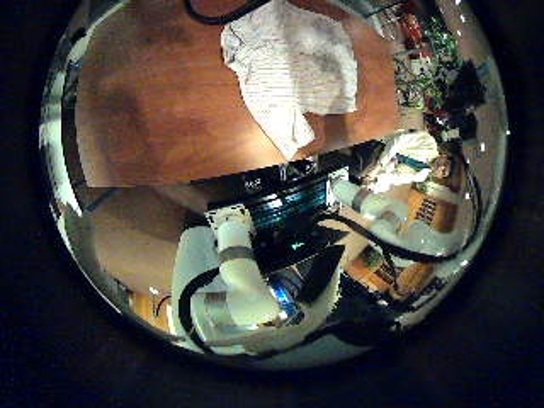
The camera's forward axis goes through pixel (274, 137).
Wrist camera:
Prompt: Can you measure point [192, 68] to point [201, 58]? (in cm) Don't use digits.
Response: Three centimetres

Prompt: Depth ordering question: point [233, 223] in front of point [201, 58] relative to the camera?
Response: Nope

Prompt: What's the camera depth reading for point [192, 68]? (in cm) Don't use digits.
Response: Twenty-four centimetres

